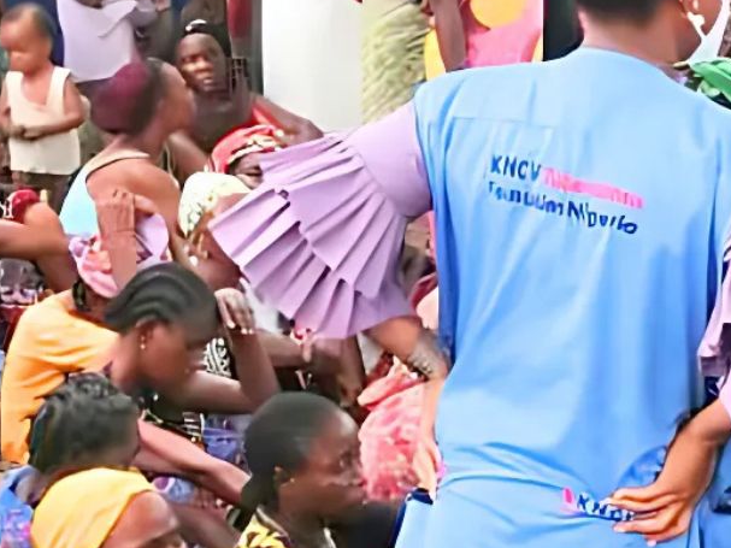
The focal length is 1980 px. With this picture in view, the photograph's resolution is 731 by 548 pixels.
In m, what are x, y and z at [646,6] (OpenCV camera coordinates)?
(0.32, -0.31, 2.26)

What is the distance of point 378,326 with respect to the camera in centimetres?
244

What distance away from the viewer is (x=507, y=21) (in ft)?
16.5

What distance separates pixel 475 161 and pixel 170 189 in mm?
2889

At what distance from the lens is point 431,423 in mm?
2448

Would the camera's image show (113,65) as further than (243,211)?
Yes

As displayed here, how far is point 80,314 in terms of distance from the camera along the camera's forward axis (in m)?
4.45

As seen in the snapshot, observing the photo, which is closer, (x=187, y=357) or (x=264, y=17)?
(x=187, y=357)

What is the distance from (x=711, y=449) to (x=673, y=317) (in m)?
0.16

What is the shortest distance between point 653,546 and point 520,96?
0.53 meters

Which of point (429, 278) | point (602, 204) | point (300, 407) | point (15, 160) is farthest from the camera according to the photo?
point (15, 160)

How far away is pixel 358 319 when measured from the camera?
7.87 ft

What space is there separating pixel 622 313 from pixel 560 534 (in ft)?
0.85

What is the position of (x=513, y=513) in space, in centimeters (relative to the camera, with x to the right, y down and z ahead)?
(17, 27, 228)

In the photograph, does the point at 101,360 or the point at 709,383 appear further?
the point at 101,360

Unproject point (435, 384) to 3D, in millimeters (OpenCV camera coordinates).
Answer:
(87, 137, 2472)

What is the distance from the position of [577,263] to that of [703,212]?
16cm

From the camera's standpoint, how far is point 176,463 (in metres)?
4.07

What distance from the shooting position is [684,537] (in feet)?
7.44

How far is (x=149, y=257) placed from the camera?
4952 millimetres

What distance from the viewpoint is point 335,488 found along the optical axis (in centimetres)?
359

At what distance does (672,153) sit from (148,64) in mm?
3324

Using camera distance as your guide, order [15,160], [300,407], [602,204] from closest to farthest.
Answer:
[602,204], [300,407], [15,160]
